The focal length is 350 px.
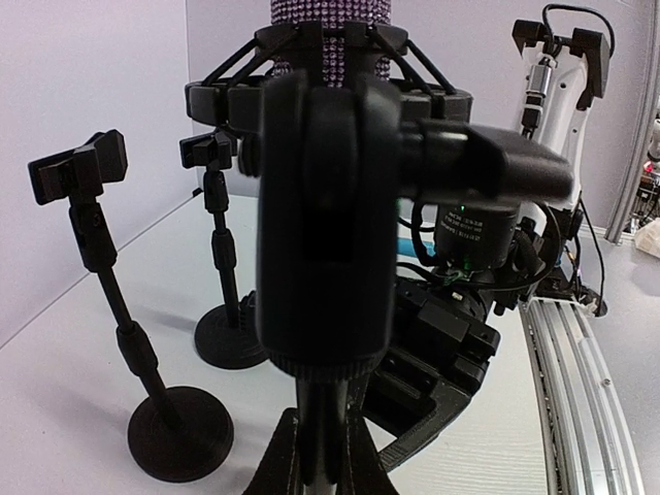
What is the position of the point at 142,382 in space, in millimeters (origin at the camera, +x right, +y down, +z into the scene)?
(-144, 114, 244)

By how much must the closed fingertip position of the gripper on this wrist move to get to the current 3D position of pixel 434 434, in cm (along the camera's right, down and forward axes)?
(5.4, 3.7, 4.8)

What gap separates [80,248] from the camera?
0.18 meters

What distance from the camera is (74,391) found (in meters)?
0.32

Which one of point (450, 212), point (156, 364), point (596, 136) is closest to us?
point (450, 212)

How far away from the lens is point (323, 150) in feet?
0.13

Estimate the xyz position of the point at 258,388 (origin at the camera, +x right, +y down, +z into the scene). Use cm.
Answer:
(-6.7, 16.0, 35.7)

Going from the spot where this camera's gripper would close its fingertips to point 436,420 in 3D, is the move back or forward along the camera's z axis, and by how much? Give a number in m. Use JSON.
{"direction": "forward", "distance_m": 0.052}

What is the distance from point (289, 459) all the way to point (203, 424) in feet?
0.94

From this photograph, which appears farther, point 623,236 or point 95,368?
point 623,236

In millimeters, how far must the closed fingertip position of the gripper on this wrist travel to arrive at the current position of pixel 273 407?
276

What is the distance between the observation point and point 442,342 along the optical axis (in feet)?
0.53

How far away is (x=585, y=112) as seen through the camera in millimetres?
310

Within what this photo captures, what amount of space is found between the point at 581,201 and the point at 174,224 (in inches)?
29.90

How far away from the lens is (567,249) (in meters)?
0.53

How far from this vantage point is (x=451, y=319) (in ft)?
0.55

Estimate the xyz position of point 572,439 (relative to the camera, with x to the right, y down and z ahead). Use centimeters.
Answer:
(26.6, 20.8, 26.1)

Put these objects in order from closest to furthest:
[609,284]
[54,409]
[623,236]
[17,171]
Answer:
1. [54,409]
2. [17,171]
3. [609,284]
4. [623,236]

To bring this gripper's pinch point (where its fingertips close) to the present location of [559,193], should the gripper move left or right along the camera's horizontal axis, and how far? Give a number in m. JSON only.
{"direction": "right", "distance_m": 0.039}

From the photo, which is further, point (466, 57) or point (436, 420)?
point (466, 57)

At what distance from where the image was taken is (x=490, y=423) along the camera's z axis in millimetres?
308

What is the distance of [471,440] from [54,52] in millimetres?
777

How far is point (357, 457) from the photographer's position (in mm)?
66

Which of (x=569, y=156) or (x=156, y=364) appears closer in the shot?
(x=156, y=364)

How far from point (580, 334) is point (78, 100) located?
34.53 inches

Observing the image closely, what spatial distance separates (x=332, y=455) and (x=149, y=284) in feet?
1.70

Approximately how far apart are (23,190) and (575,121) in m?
0.77
